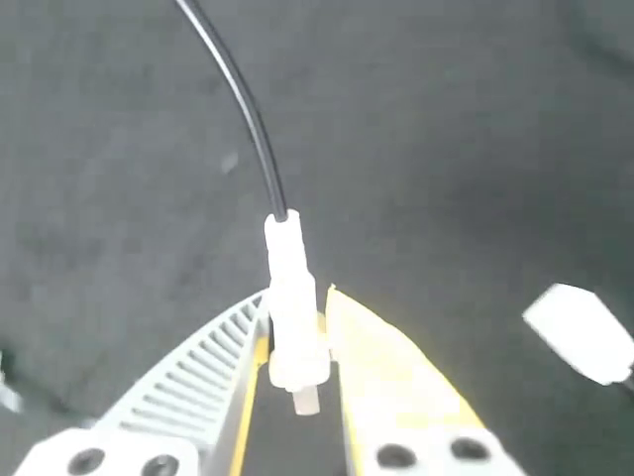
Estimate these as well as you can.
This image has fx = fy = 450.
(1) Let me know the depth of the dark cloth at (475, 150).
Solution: 0.249 m
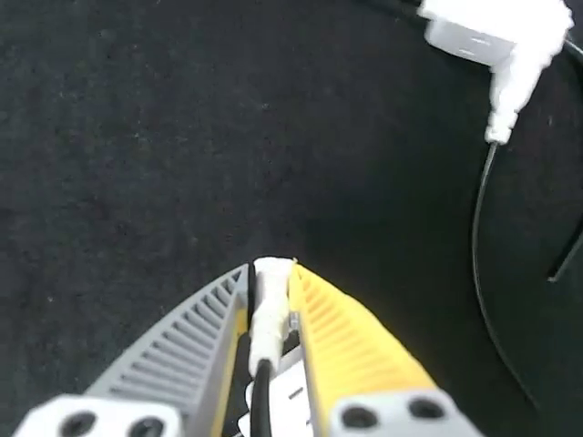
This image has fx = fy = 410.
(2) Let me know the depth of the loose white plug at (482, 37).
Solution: 0.178 m
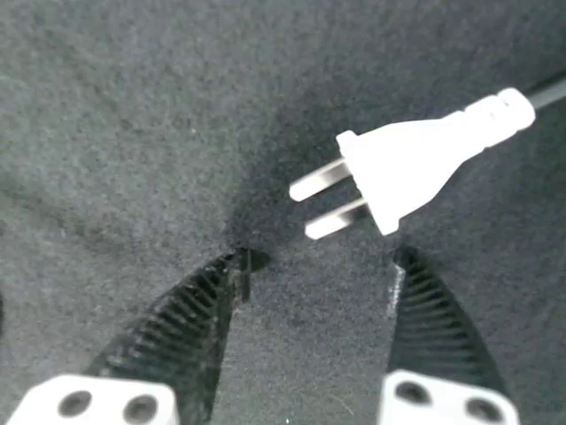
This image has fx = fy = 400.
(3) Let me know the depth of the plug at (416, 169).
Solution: 0.097 m
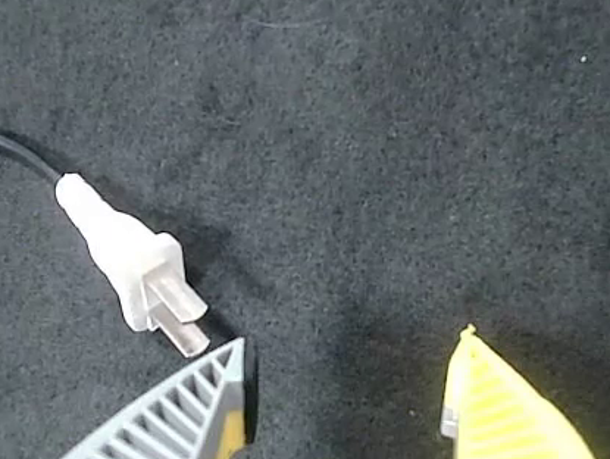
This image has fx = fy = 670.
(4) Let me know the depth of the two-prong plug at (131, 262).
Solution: 0.137 m
